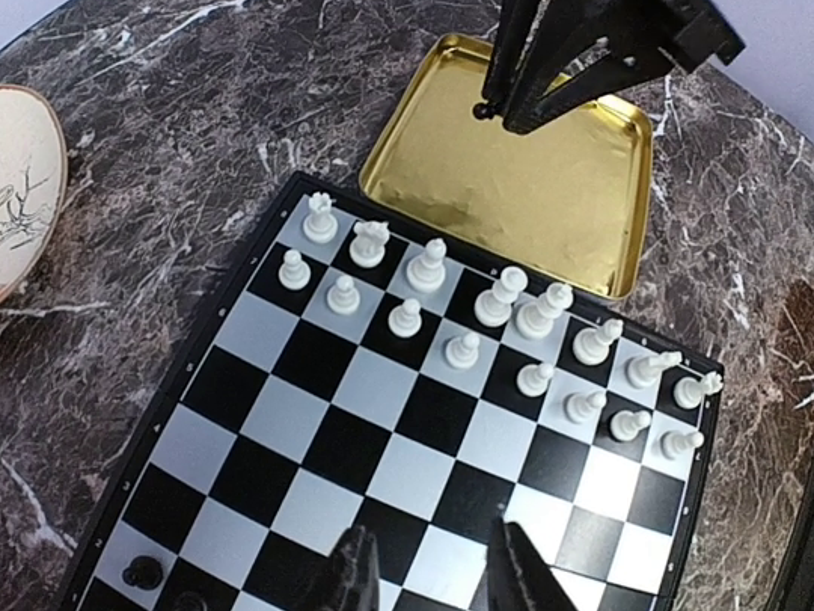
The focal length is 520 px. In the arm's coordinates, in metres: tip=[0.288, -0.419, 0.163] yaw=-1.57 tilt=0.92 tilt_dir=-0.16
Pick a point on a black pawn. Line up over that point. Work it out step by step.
Black pawn: at (143, 572)
Spot straight below the gripper: (369, 535)
Offset right in the image ≈ -0.101 m
Offset up in the image ≈ -0.026 m
Image right, in the arm's axes = (cos(yaw), sin(yaw)) = (cos(-1.57), sin(-1.57)) = (0.001, -1.000)
Image up, in the arm's axes = (-sin(yaw), cos(yaw)) = (1.000, 0.001)
Move = offset right · image right + offset up · image up = -0.101 · (0.001, -1.000) + (-0.026) · (1.000, 0.001) = (-0.026, 0.101) m
Target = tip + move = (0.288, -0.419) + (-0.026, 0.101) = (0.262, -0.318) m
Length of the move = √((-0.026)² + 0.101²) = 0.104 m
Lined up before moving (within 0.02 m)? 0.104 ≥ 0.02, so no
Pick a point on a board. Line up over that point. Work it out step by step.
Board: at (299, 424)
Spot straight below the gripper: (369, 535)
Offset right in the image ≈ -0.034 m
Offset up in the image ≈ 0.049 m
Image right, in the arm's axes = (cos(yaw), sin(yaw)) = (cos(-1.57), sin(-1.57)) = (0.001, -1.000)
Image up, in the arm's axes = (-sin(yaw), cos(yaw)) = (1.000, 0.001)
Move = offset right · image right + offset up · image up = -0.034 · (0.001, -1.000) + 0.049 · (1.000, 0.001) = (0.049, 0.034) m
Target = tip + move = (0.288, -0.419) + (0.049, 0.034) = (0.337, -0.385) m
Length of the move = √(0.049² + 0.034²) = 0.060 m
Lined up before moving (within 0.02 m)? 0.060 ≥ 0.02, so no
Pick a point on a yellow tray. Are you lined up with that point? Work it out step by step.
Yellow tray: at (552, 198)
Spot straight below the gripper: (369, 535)
Offset right in the image ≈ 0.110 m
Offset up in the image ≈ 0.197 m
Image right, in the arm's axes = (cos(yaw), sin(yaw)) = (cos(-1.57), sin(-1.57)) = (0.001, -1.000)
Image up, in the arm's axes = (-sin(yaw), cos(yaw)) = (1.000, 0.001)
Move = offset right · image right + offset up · image up = 0.110 · (0.001, -1.000) + 0.197 · (1.000, 0.001) = (0.197, -0.110) m
Target = tip + move = (0.288, -0.419) + (0.197, -0.110) = (0.485, -0.529) m
Length of the move = √(0.197² + (-0.110)²) = 0.226 m
Lined up (within 0.02 m)? 0.226 ≥ 0.02, so no
